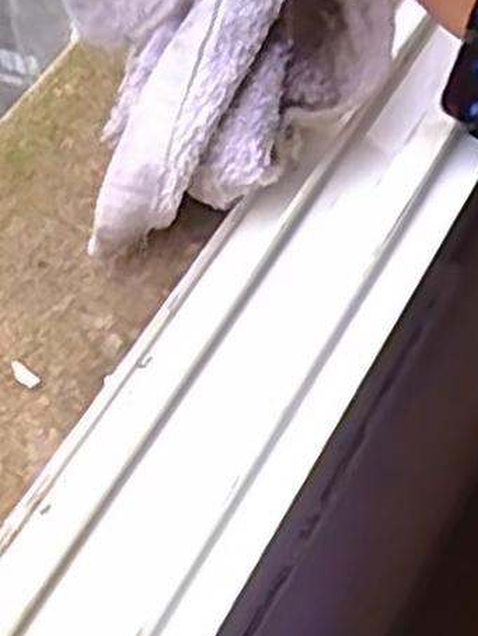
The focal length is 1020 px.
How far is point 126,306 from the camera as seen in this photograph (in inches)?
13.68

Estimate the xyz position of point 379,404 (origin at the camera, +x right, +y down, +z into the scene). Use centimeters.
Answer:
(4.7, 2.9, 34.0)

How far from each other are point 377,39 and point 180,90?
0.067 meters

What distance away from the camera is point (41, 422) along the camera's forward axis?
0.323 metres

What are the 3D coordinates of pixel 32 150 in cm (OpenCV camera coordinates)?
(-7.5, -6.1, 38.1)

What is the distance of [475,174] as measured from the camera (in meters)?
0.339

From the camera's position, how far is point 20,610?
28.1cm

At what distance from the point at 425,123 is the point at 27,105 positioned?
149mm

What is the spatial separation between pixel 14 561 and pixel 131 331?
0.286ft

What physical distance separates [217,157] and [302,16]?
0.061 m

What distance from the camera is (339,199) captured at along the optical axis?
0.356 metres

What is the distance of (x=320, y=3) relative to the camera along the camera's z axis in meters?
0.344

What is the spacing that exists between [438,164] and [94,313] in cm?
12.5

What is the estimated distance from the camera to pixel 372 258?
323 mm

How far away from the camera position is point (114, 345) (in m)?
0.339

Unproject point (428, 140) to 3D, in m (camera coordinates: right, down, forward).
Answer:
(0.065, -0.061, 0.351)

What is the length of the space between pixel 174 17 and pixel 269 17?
4.6 centimetres

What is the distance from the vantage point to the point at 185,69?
1.053 ft
